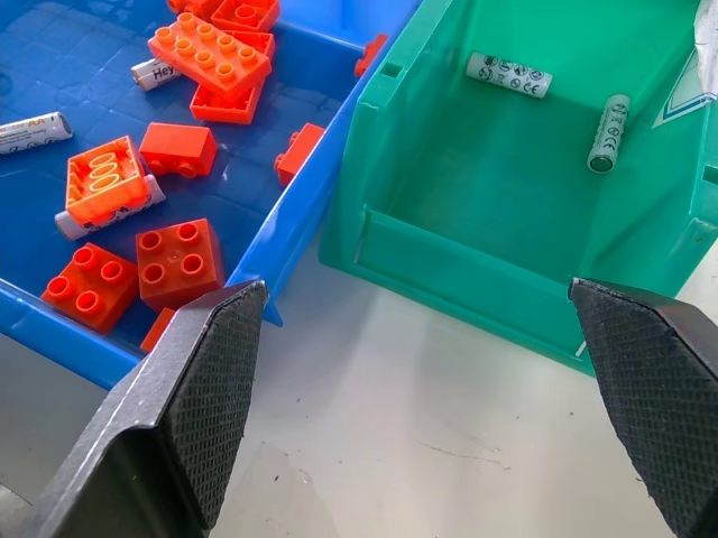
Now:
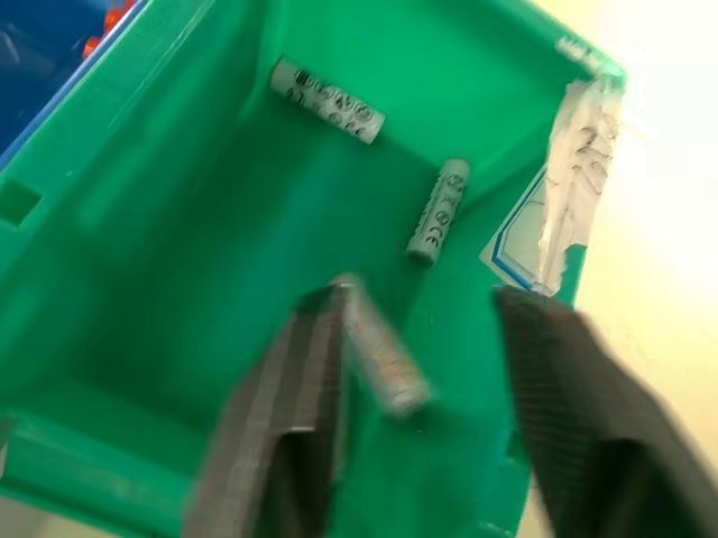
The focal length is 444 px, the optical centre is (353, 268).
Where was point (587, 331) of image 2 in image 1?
on the gripper
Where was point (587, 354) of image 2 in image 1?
on the gripper
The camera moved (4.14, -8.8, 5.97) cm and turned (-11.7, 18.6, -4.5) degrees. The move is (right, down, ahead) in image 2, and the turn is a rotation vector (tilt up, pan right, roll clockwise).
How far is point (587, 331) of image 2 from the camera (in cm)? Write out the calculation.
Same point in image 1: it moves with the camera, so can't triangulate
Estimated depth ≈ 7.6 cm
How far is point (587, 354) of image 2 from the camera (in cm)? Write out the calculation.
Same point in image 1: it moves with the camera, so can't triangulate
Estimated depth ≈ 7.0 cm
